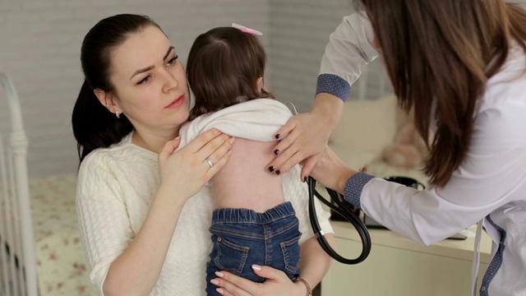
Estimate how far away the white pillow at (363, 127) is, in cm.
293.0
